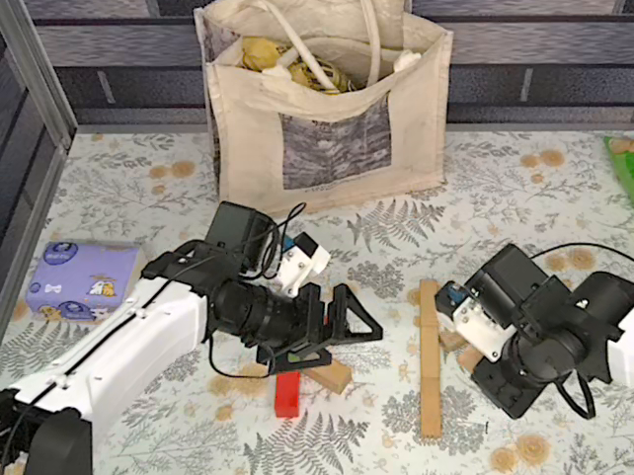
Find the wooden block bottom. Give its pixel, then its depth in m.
(429, 352), 0.965 m
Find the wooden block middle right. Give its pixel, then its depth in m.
(432, 389), 0.936 m
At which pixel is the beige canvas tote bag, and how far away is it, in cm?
(321, 81), 95.8 cm
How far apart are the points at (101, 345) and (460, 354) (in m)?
0.553
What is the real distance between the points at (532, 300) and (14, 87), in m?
0.892
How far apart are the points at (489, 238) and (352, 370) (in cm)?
30.0
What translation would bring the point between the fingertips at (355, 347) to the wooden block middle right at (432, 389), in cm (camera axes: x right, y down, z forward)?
9.8, 7.7, 10.3
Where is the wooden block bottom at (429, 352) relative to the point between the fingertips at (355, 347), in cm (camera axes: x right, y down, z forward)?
9.7, 3.5, 13.2
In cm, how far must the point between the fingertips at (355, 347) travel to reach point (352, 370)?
13.1
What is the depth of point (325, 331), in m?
0.745
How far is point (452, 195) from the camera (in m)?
1.153
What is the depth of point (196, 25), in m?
0.964
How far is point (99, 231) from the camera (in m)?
1.100
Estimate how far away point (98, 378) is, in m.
0.502
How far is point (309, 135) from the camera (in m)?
0.942
